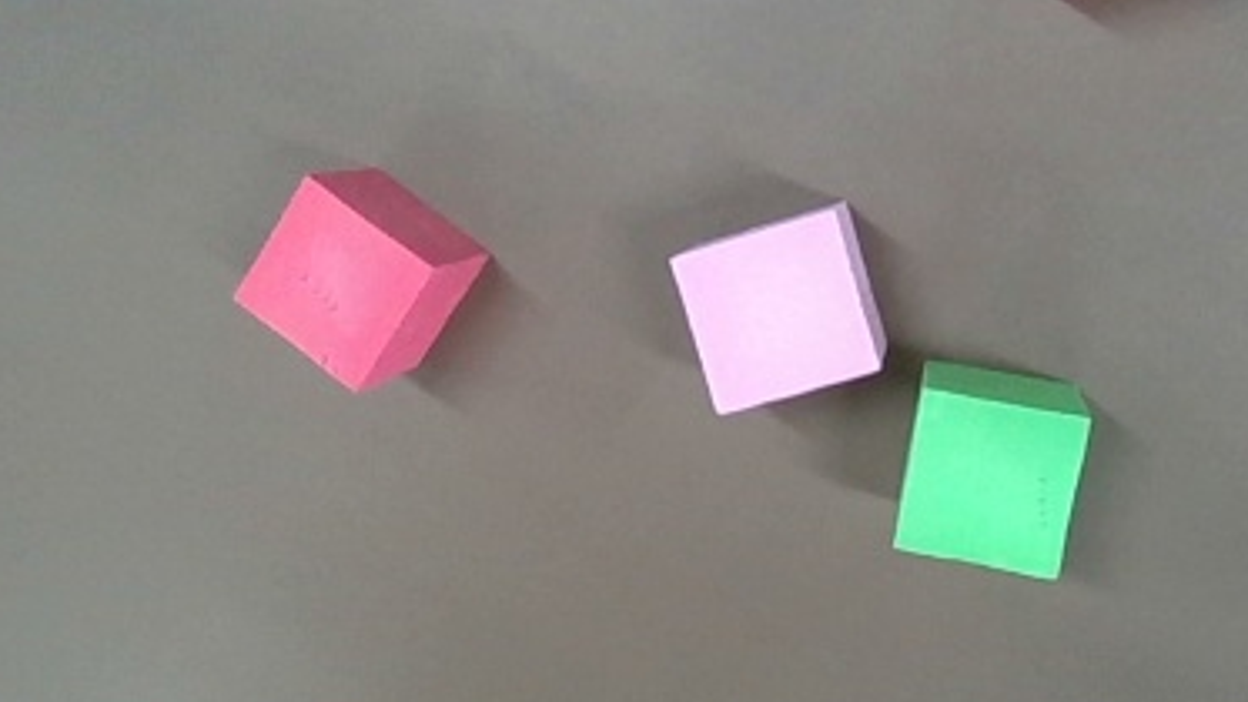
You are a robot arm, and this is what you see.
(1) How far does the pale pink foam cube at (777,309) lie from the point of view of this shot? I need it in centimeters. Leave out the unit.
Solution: 46
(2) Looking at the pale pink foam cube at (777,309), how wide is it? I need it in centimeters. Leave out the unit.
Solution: 7
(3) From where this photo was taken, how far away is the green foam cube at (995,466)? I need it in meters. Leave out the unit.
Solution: 0.46
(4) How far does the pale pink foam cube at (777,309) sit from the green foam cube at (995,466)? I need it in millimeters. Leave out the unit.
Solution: 95
